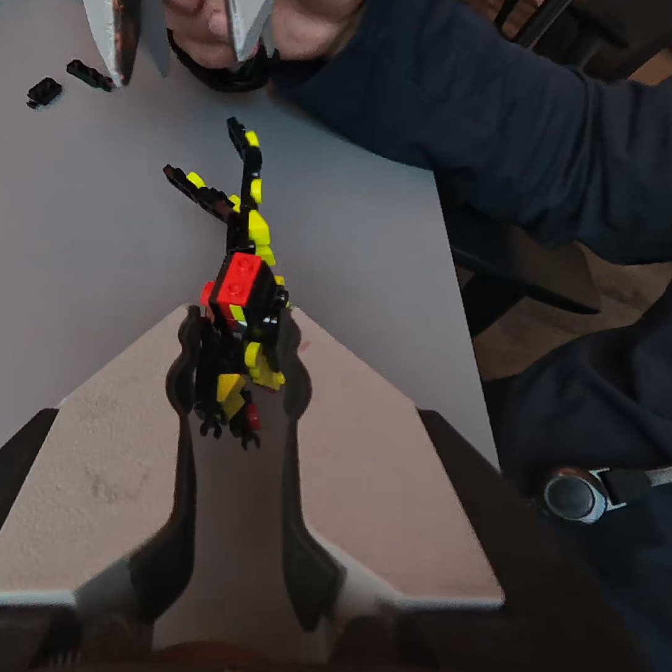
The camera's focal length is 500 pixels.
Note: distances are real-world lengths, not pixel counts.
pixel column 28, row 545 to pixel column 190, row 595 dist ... 95 mm.
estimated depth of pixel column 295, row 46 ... 271 mm.
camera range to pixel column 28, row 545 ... 61 mm.
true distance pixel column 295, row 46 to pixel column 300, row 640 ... 274 mm.
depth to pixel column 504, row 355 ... 1540 mm.
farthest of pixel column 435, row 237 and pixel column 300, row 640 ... Pixel column 435, row 237.
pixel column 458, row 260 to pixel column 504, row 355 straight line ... 1161 mm.
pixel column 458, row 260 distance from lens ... 441 mm.
